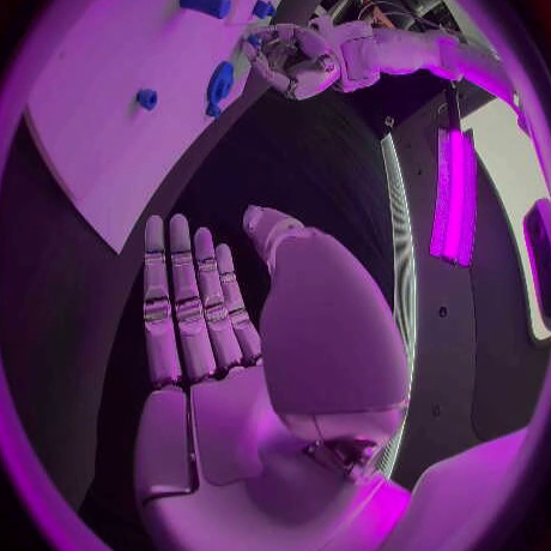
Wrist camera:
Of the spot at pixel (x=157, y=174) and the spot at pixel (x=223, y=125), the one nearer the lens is the spot at pixel (x=157, y=174).
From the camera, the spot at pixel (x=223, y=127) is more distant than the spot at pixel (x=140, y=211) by seventeen centimetres.
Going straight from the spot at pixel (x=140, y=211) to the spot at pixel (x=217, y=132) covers twenty-seven centimetres.
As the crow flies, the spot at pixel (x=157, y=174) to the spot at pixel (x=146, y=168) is three centimetres.
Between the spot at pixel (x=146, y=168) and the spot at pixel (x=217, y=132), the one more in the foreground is the spot at pixel (x=146, y=168).
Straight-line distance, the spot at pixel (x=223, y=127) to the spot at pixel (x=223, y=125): one centimetre.
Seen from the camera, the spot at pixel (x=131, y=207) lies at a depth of fourteen centimetres.
